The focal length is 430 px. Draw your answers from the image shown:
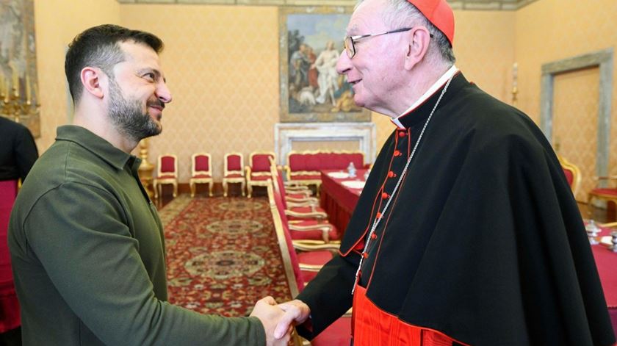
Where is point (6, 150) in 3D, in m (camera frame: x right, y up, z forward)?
(-1.78, 0.13, 2.54)

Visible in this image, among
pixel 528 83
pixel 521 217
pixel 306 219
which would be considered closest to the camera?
pixel 521 217

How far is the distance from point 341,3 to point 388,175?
10.2 metres

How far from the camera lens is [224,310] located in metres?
3.53

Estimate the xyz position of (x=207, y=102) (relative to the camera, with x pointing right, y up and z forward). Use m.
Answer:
(-2.50, 1.75, 10.66)

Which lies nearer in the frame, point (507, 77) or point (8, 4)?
point (8, 4)

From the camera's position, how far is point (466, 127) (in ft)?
3.49

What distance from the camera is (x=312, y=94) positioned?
10805 mm

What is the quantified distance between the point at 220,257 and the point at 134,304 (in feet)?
13.8

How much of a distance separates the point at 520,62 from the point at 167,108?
8.91m

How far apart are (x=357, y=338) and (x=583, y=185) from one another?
936cm

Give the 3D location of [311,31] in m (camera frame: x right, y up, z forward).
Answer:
(0.06, 3.50, 10.62)

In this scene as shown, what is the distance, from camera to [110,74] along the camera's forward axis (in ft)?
4.08

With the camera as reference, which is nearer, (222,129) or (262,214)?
(262,214)

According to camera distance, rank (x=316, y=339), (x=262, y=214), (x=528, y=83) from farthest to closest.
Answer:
(x=528, y=83) → (x=262, y=214) → (x=316, y=339)

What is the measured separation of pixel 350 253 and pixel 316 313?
0.79 feet

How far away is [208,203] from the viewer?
9117mm

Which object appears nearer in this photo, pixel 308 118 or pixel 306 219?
pixel 306 219

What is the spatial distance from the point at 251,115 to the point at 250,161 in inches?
46.9

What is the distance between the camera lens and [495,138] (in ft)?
3.21

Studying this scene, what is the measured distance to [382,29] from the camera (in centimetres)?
124

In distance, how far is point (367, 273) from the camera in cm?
130

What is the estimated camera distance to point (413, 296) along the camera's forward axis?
1012mm
